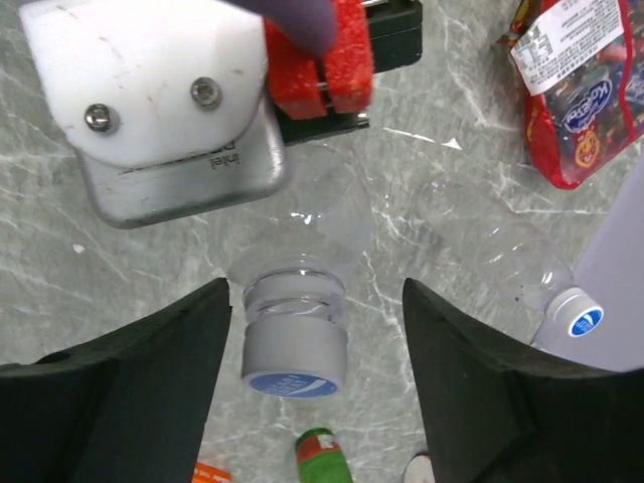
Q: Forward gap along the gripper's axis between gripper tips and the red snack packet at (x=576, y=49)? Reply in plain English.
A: To be level with the red snack packet at (x=576, y=49), the gripper must still advance 10.8 inches.
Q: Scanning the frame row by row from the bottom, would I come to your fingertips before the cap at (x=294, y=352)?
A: No.
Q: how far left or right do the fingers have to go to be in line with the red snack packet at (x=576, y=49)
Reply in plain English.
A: The TCP must translate sideways to align with the red snack packet at (x=576, y=49), by 8.8 inches right.
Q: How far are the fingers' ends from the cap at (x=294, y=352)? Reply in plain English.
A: The gap between the jaw tips and the cap at (x=294, y=352) is about 1.9 inches.
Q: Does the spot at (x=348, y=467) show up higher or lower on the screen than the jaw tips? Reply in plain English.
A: The spot at (x=348, y=467) is lower in the 2D image.
